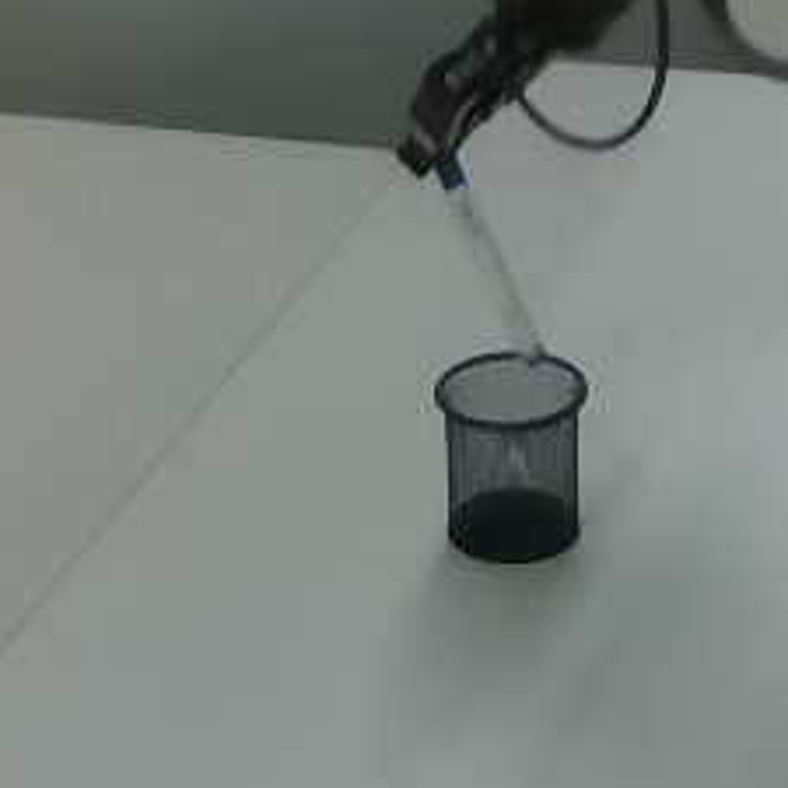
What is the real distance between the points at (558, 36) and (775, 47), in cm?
17.6
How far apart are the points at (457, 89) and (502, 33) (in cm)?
3.7
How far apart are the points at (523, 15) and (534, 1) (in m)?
0.01
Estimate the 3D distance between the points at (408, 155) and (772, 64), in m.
0.28
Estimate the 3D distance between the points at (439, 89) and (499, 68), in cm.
3.4
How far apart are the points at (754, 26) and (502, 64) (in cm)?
20.0
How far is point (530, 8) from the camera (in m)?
1.09
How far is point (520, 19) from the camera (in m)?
1.10
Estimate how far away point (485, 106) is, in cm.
115.7
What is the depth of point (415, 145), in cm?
119.3
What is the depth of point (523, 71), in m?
1.14
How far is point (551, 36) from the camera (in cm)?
110.3
